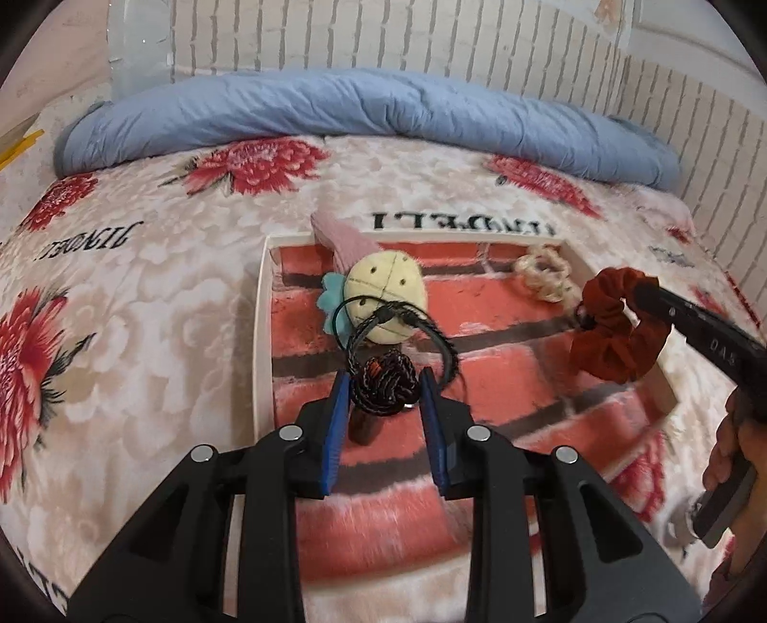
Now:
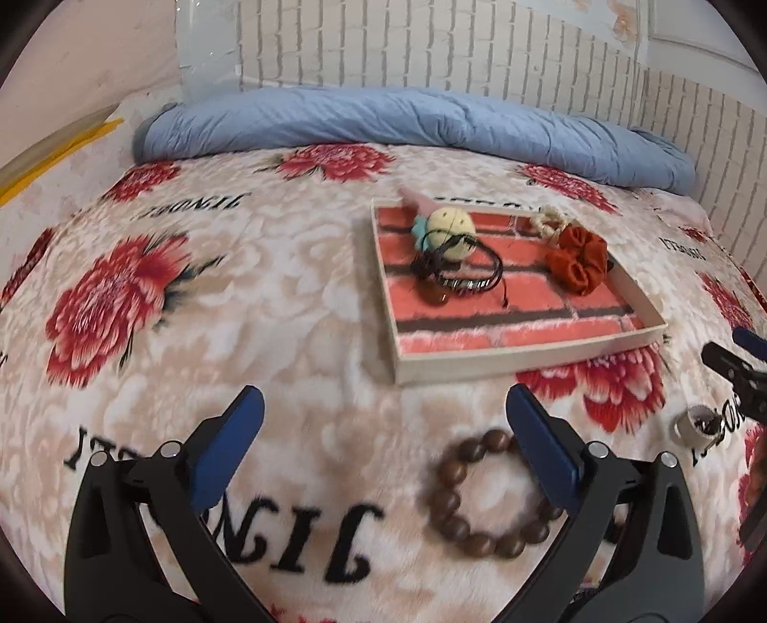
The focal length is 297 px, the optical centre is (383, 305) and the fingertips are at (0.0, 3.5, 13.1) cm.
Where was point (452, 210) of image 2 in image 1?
[387, 260]
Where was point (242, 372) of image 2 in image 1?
[116, 531]
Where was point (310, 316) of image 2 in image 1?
[176, 458]
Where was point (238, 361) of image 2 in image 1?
[110, 514]
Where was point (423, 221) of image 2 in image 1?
[339, 281]
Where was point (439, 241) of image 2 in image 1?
[363, 315]
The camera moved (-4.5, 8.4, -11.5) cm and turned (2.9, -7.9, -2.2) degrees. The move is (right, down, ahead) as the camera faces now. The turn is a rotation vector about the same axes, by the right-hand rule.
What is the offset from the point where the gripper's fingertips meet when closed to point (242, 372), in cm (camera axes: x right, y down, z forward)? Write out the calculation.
Same point in image 1: (116, 531)
Lens distortion: too large to triangulate
Depth by eye ≈ 20.9 cm
Right of the camera ≈ -11.0 cm
Down from the camera ≈ 5.2 cm
From the fingertips = (right, down, depth) − fingertips = (-11.0, 5.2, 20.9) − (0.0, 3.5, 13.1) = (-11.0, 1.7, 7.8) cm
Between the fingers? no
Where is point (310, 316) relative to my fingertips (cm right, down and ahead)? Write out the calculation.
Same point in image 1: (176, 458)
Lens distortion: too large to triangulate
Depth by eye ≈ 25.4 cm
Right of the camera = (x − centre x) × depth / focal length = (310 − 383) × 25.4 / 297 = -6.2 cm
Down from the camera = (y − centre y) × depth / focal length = (316 − 305) × 25.4 / 297 = 0.9 cm
From the fingertips = (right, down, depth) − fingertips = (-6.2, 0.9, 25.4) − (0.0, 3.5, 13.1) = (-6.2, -2.6, 12.3) cm
Between the fingers? no
